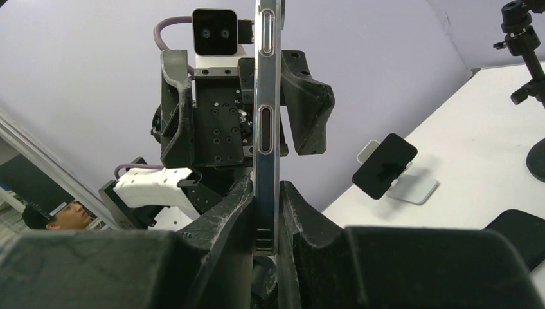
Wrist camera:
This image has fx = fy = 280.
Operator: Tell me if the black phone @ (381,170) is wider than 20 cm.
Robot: no
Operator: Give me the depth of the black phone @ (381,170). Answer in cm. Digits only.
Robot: 58.1
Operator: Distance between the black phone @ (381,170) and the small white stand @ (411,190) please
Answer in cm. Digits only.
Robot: 7.8
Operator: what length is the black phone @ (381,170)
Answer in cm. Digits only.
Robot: 14.1
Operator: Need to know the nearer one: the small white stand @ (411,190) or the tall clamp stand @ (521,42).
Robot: tall clamp stand
